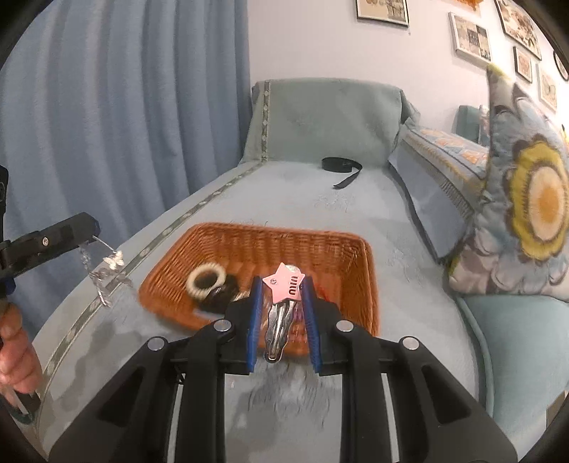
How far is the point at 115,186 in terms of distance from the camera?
49.8cm

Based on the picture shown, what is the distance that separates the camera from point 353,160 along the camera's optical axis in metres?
0.974

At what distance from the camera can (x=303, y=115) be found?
0.979 m

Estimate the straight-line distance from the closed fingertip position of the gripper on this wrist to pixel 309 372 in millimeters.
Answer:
149

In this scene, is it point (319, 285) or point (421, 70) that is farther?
point (421, 70)

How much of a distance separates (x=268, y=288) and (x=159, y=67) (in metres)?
0.806

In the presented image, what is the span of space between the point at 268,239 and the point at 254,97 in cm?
104.0

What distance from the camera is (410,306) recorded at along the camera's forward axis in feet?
0.933

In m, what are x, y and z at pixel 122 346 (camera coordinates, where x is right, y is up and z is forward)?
(-0.231, -0.164, 0.218)

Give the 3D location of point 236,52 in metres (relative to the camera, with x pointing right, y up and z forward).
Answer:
(-0.265, 1.004, 0.907)

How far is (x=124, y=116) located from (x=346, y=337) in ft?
2.428

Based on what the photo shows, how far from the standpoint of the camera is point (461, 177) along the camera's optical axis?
360mm

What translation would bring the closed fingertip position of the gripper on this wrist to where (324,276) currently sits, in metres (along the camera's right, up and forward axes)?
(0.061, -0.032, 0.197)

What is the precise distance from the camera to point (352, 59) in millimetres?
882

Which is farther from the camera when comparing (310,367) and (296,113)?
(296,113)

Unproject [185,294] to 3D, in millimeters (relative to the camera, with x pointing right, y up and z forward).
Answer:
(-148, -96, 298)

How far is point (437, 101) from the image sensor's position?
0.847m

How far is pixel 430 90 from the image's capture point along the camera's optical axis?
32.65 inches

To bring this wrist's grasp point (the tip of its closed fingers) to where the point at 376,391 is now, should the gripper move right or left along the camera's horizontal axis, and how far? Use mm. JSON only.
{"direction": "right", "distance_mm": 25}

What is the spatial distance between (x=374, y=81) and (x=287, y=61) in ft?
1.642

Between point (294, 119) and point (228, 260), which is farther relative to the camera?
point (294, 119)

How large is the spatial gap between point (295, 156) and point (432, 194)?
723 mm

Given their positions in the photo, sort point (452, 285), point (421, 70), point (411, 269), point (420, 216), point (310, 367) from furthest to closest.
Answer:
point (421, 70)
point (420, 216)
point (411, 269)
point (452, 285)
point (310, 367)

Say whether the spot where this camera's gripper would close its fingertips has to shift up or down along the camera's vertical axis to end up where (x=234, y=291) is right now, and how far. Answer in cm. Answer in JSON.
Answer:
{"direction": "down", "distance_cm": 3.9}

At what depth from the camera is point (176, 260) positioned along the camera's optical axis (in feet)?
1.001

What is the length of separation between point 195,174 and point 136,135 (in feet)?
1.100

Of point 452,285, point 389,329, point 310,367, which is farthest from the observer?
point 452,285
